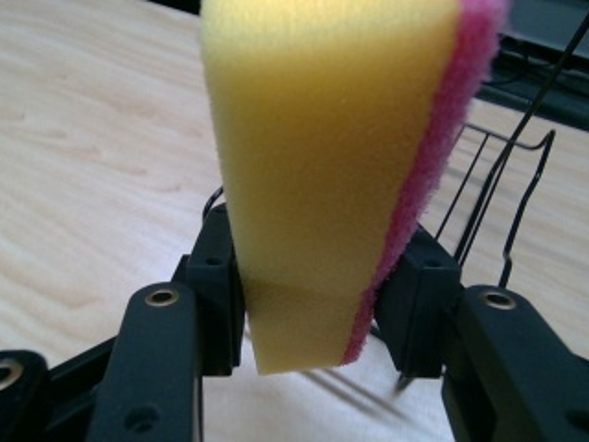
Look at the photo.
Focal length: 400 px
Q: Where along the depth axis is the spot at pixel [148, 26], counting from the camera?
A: About 445 millimeters.
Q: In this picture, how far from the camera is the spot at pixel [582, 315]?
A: About 244 millimeters.
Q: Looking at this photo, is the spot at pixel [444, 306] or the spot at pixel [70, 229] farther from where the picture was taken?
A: The spot at pixel [70, 229].
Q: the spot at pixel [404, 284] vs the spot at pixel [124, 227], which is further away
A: The spot at pixel [124, 227].
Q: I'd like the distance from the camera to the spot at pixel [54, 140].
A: About 313 millimeters.
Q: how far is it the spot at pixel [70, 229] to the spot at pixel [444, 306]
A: About 253 millimeters.
